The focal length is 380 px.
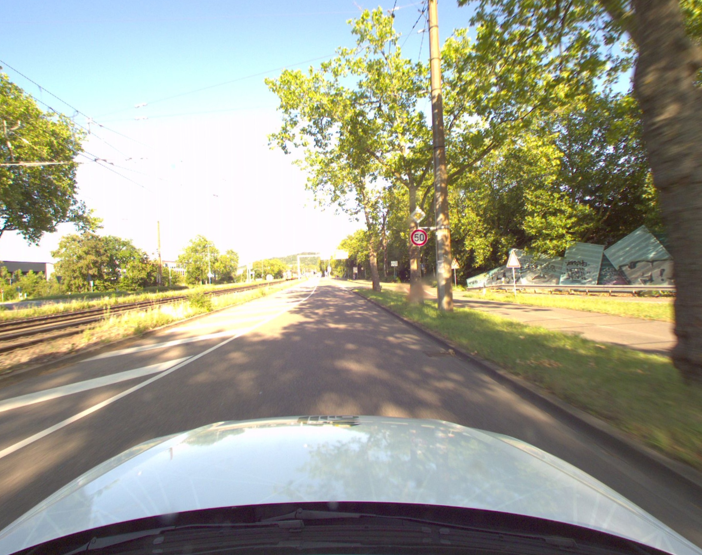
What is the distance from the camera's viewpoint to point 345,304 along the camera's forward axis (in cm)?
1991

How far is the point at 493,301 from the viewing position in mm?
21293

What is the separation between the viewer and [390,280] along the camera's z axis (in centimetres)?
5991

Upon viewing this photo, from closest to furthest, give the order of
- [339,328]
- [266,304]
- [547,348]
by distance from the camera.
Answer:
[547,348]
[339,328]
[266,304]

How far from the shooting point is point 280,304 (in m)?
20.5

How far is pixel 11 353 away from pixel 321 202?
21362mm

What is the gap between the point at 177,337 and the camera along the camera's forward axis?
30.7 ft

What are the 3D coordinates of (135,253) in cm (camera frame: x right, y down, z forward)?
(-4461, -477, 7453)

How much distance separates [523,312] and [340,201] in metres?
17.4

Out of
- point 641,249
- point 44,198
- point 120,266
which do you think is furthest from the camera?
point 120,266

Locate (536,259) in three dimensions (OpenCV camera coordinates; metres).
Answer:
(14.68, -1.40, 31.34)

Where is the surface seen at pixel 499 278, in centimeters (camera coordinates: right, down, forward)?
(1328, 8, 3523)

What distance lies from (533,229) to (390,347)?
2601 centimetres

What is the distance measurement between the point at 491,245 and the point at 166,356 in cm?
3664

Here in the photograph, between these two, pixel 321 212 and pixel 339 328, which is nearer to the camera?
pixel 339 328

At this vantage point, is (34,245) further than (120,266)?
No

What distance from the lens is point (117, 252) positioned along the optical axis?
7316 cm

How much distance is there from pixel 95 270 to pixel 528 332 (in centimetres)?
7521

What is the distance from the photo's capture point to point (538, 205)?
1238 inches

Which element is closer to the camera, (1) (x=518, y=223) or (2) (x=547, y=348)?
(2) (x=547, y=348)

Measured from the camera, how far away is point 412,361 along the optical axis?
6.63 meters

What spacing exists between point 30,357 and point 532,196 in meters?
31.6

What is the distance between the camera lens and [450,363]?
6.52 m
